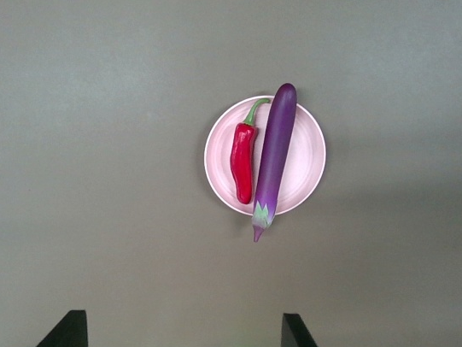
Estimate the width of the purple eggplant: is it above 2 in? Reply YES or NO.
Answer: NO.
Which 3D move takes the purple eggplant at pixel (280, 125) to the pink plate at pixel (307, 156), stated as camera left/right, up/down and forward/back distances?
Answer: Right by 2.2 in, then down by 1.5 in, then forward by 2.2 in.
